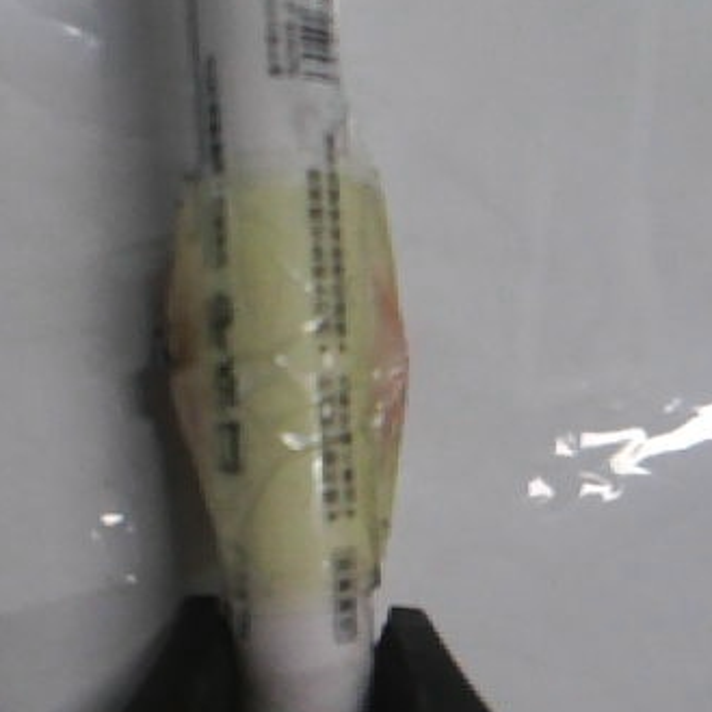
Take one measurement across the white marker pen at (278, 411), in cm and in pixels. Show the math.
Physical size ≈ 2.3 cm
Edges: (180, 419), (402, 403)
Size in pixels = √((402 - 180)² + (419 - 403)²) = 223 px
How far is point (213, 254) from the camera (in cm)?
10.1
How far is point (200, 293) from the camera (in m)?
0.102
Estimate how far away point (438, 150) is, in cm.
14.5
